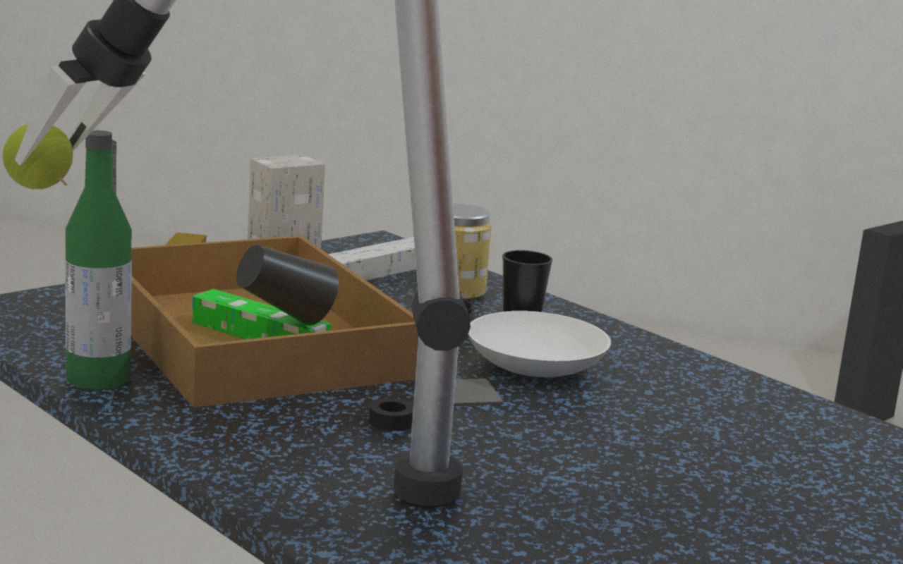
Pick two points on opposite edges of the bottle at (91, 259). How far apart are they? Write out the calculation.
Physical size ≈ 7.5 cm
Edges: (65, 259), (131, 259)
Size in the image = 131 − 65 = 66 px
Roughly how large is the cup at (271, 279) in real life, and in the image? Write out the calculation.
Physical size ≈ 12.7 cm
Edges: (237, 268), (333, 300)
Size in the image = √((333 − 237)² + (300 − 268)²) = 101 px
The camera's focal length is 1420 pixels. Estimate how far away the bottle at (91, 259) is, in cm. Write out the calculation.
Distance = focal length × physical size / size in the image = 1420 × 7.5 / 66 = 161.4 cm
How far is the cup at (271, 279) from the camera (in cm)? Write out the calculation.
Distance = focal length × physical size / size in the image = 1420 × 12.7 / 101 = 178.6 cm
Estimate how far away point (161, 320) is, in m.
1.733
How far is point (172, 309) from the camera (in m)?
1.963
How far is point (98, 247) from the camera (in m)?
1.630
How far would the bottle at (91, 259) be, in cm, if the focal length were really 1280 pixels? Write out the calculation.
Distance = focal length × physical size / size in the image = 1280 × 7.5 / 66 = 145.5 cm
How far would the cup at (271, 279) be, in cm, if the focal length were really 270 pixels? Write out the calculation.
Distance = focal length × physical size / size in the image = 270 × 12.7 / 101 = 34.0 cm
